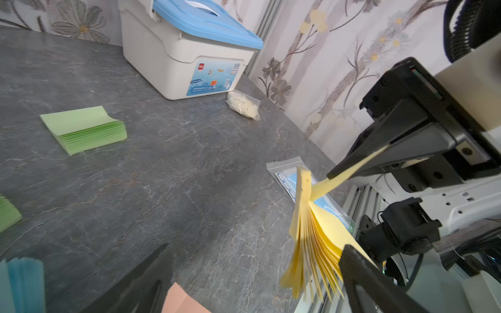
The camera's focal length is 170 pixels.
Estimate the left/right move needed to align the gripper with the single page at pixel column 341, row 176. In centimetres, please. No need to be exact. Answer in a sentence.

With respect to the gripper tips, the lateral displacement of the single page at pixel column 341, row 176 is 7cm right.

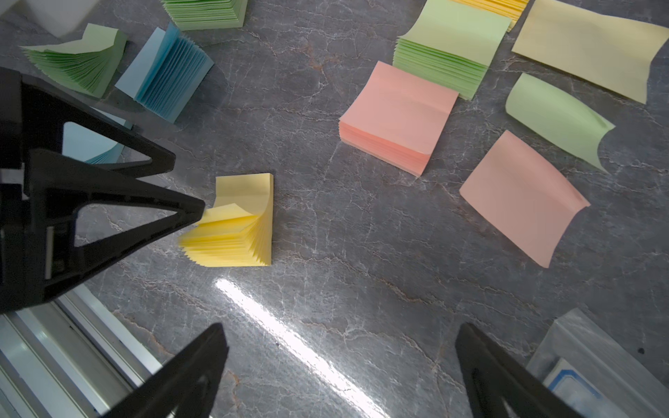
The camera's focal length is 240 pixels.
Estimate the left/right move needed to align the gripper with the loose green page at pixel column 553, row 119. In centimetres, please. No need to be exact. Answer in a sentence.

With respect to the gripper tips, the lateral displacement of the loose green page at pixel column 553, row 119 is 17cm right.

